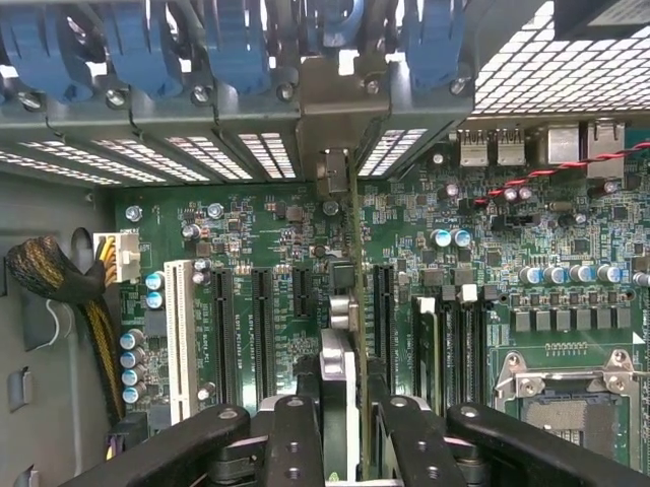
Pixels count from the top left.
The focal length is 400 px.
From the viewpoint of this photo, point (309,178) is 19.0 centimetres away.
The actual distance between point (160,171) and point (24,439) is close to 11.4 centimetres.
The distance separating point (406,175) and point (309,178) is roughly 5.2 centimetres.
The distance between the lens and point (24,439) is 14.9 centimetres.
